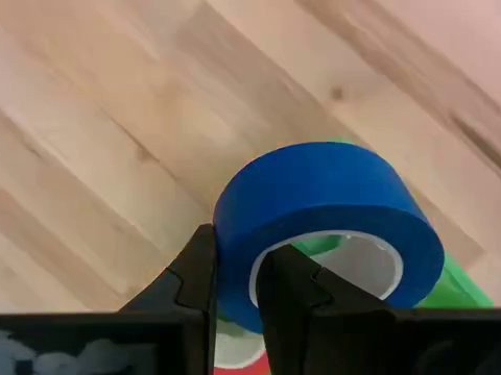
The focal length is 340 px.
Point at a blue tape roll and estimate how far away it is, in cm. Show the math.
Position in the image: (317, 186)
Endpoints: (219, 248), (421, 214)
Size in the image = sqrt((421 - 219)**2 + (248 - 214)**2) = 205 px
Actual size ~ 5.2 cm
Depth = focal length * actual size / size in the image = 340 * 5.2 / 205 = 8.6 cm
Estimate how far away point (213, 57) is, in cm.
18.8
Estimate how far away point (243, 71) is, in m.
0.186
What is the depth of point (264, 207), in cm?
8.5
